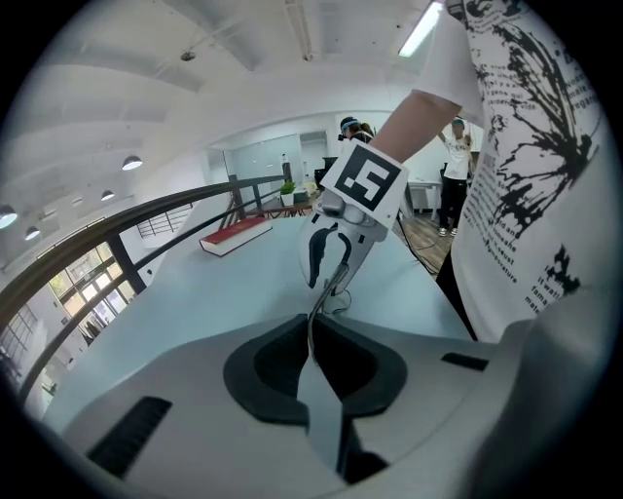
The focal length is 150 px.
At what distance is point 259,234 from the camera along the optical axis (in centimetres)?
60.7

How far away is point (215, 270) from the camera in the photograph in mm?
400

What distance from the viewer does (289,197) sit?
47.86 inches

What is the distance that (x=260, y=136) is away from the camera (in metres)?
4.111

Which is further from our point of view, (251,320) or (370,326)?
(251,320)

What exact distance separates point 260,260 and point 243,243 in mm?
175

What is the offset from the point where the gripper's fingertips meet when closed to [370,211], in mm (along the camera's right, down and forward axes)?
(55, -89, 36)

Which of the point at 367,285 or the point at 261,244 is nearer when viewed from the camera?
the point at 367,285

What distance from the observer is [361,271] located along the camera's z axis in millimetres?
327

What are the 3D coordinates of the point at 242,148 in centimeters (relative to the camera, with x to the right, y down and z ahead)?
(-249.1, -352.7, 454.7)

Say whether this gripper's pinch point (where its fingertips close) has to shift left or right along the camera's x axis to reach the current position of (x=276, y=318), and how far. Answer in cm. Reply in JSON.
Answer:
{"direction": "left", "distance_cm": 6.7}

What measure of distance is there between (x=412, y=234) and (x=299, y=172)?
4137 millimetres

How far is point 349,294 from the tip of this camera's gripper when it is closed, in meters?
0.177

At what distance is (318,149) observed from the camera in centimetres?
468.1

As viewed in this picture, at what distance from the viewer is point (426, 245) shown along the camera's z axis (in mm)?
1985

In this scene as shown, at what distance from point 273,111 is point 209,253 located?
367.1 cm

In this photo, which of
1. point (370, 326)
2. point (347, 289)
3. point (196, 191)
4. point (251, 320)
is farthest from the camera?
point (196, 191)

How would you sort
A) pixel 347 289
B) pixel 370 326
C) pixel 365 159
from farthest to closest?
pixel 347 289 → pixel 370 326 → pixel 365 159

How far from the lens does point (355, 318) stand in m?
0.220

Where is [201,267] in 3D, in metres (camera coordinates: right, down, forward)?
(-0.365, 0.077, 0.425)

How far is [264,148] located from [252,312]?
575.1 centimetres

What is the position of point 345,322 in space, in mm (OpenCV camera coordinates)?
(54, 123, 213)

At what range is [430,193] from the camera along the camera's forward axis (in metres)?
2.996

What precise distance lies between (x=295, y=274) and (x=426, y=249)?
238.0cm

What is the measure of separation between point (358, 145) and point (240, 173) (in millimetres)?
6139

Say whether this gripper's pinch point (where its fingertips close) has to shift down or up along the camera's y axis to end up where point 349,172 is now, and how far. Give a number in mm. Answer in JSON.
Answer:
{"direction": "up", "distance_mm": 130}

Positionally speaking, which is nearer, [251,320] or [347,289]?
[251,320]
